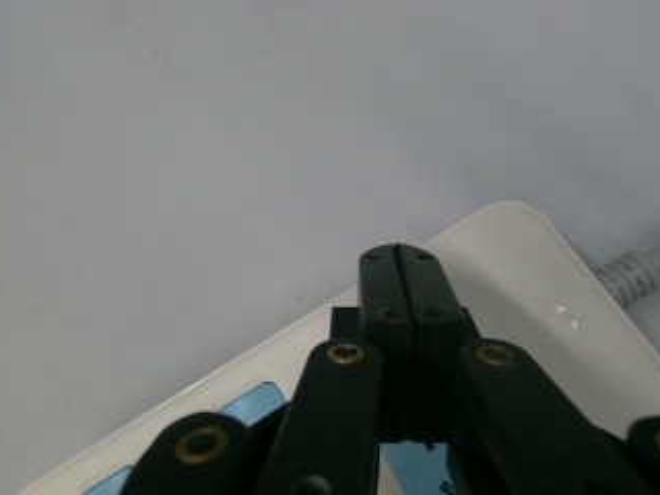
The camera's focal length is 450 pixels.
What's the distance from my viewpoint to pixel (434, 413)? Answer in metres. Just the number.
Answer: 0.074
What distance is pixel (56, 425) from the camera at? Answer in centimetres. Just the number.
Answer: 15.7
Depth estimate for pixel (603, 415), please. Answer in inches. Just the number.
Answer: 3.8
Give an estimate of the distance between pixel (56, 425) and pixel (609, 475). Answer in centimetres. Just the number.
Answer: 17.0
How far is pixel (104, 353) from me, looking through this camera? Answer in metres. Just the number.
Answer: 0.161
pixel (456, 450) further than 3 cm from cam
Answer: yes
